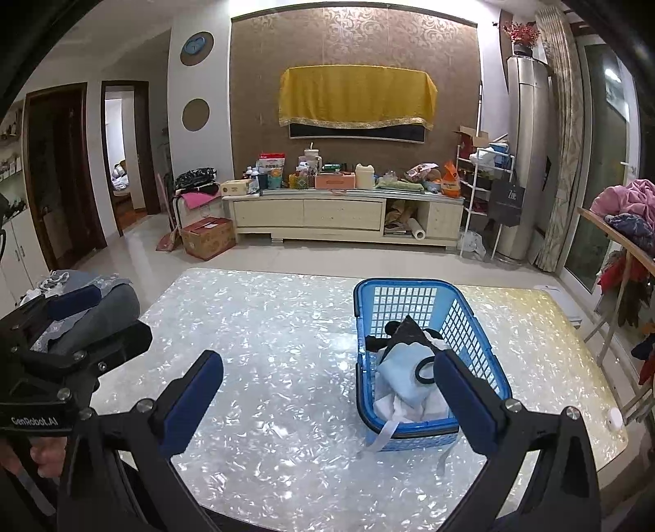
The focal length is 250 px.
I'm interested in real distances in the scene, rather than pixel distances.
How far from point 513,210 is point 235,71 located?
2444 millimetres

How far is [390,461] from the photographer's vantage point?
270 millimetres

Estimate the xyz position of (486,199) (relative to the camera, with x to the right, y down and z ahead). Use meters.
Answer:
(1.134, -0.569, 1.491)

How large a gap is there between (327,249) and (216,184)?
1.089 metres

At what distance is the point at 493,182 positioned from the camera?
4.454 feet

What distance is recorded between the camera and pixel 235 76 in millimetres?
1483

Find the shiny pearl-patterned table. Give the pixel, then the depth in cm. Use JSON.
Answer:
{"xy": [266, 327], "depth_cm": 50.7}

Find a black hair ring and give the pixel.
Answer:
(424,370)

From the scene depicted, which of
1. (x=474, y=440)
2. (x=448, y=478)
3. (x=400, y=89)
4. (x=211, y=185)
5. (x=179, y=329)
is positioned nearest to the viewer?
(x=474, y=440)

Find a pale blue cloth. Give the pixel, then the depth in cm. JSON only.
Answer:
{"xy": [403, 368], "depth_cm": 32.0}

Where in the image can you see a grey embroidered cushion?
[94,311]

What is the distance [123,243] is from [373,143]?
9.223 feet

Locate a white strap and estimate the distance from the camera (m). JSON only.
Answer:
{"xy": [383, 436], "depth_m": 0.191}

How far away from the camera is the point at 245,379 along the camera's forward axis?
0.395 metres

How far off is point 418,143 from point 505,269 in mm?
1181

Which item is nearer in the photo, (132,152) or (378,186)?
(378,186)

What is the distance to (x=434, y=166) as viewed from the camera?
1589 mm

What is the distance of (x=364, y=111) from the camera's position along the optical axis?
1.548m

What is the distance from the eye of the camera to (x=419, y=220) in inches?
73.77

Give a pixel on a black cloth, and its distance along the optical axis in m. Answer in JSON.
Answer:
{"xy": [407, 330], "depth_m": 0.347}

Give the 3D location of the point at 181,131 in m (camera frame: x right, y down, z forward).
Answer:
(-1.384, -1.364, 1.741)

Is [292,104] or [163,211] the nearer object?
[292,104]

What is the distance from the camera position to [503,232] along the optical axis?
1604 millimetres
